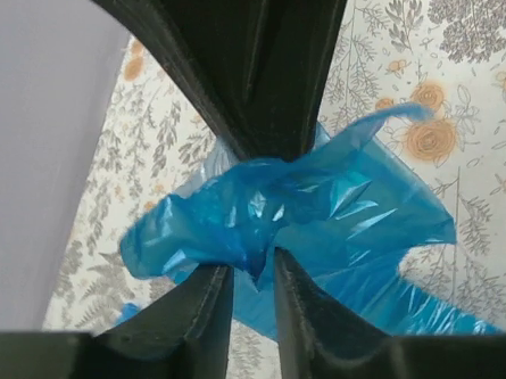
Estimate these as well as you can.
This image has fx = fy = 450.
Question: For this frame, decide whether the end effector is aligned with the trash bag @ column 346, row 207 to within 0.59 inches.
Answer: no

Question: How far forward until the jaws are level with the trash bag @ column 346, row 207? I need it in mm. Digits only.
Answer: 12

